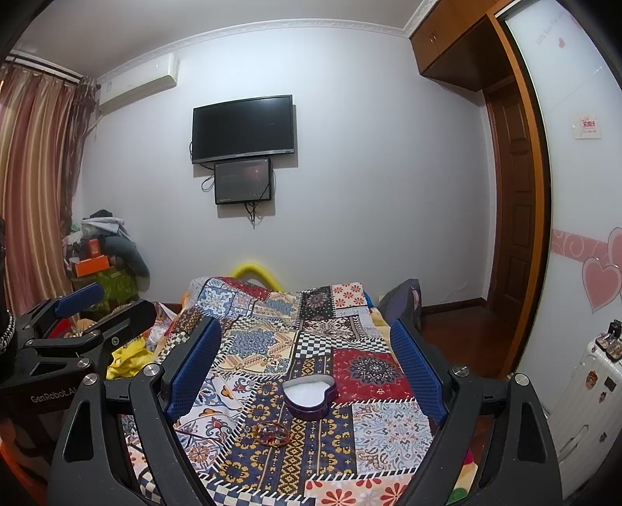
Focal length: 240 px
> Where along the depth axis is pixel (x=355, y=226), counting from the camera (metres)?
around 1.641m
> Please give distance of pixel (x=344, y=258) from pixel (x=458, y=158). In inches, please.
around 50.1in
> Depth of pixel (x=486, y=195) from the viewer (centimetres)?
around 160.2cm
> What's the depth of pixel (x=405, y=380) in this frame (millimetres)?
around 400mm
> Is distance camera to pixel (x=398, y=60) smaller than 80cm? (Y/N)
N
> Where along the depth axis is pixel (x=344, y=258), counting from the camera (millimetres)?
around 1687mm
